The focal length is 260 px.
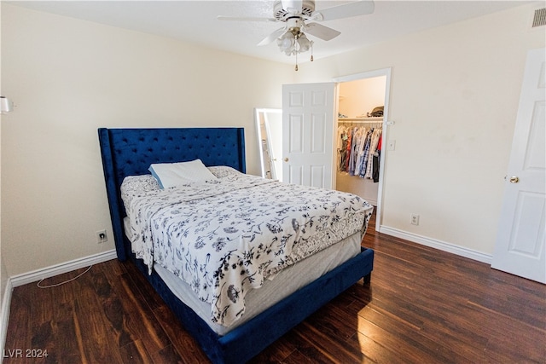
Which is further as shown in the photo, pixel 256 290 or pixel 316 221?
pixel 316 221

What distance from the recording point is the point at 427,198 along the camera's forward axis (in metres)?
2.98

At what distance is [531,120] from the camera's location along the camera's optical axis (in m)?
2.19

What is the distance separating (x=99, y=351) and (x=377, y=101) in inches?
187

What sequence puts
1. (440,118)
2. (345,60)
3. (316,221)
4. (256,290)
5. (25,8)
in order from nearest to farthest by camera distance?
(256,290) → (316,221) → (25,8) → (440,118) → (345,60)

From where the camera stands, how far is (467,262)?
8.72ft

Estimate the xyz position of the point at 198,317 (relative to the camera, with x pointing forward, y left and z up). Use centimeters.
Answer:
(150, 43, -78)

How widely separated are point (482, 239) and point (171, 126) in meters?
3.61

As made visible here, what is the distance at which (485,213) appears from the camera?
2.60m

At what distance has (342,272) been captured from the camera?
197 centimetres

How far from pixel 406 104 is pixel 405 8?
42.0 inches

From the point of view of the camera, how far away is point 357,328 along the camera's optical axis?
179 centimetres

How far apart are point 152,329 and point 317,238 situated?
51.6 inches

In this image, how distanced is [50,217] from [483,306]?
3768mm

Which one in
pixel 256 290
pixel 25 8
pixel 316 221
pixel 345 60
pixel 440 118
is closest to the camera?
pixel 256 290

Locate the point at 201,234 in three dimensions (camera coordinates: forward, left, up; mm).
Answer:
(1483, 408, -303)

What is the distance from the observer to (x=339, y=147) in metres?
4.57

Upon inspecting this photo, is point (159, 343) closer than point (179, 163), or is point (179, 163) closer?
point (159, 343)

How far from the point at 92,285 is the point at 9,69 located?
6.34 ft

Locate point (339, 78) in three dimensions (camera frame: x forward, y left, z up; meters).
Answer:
(3.59, -0.93, 1.43)

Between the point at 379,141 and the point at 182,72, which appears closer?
the point at 182,72

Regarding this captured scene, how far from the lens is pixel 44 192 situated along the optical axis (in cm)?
236

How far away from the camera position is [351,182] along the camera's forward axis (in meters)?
4.89
